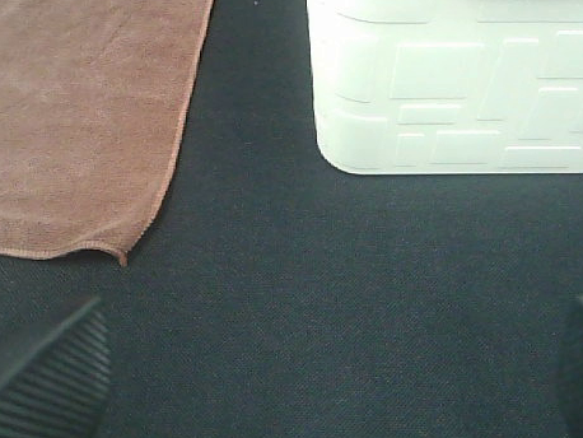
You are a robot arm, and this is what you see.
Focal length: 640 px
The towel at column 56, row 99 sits 19.7 inches from the camera.
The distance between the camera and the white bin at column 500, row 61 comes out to 13.4 inches.
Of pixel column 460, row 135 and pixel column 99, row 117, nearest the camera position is pixel column 460, row 135.
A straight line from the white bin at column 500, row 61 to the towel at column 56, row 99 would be 13.2 inches long.
